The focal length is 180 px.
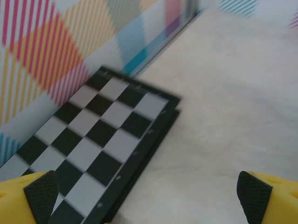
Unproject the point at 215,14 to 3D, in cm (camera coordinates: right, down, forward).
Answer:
(18.7, -26.6, 49.4)

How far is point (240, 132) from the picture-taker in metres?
0.301

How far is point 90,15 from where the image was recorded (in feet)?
0.988

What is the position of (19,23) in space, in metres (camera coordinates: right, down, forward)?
(-0.159, -0.111, 0.227)

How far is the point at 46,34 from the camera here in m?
0.258

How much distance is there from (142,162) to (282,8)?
46.8 cm

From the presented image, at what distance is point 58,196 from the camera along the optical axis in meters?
0.239

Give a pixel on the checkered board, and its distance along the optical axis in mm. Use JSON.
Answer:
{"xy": [93, 135], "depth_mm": 284}

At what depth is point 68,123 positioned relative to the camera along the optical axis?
30.2cm

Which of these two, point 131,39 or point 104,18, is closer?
point 104,18

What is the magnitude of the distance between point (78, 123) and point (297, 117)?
1.200ft

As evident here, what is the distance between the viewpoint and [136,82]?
333 mm

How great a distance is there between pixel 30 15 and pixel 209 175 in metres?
0.327

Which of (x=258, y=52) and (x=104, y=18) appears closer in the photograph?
(x=104, y=18)

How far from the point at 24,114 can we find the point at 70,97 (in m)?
0.083

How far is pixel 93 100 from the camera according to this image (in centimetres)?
32.2

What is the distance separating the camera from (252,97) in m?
0.335

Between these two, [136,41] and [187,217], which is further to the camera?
[136,41]
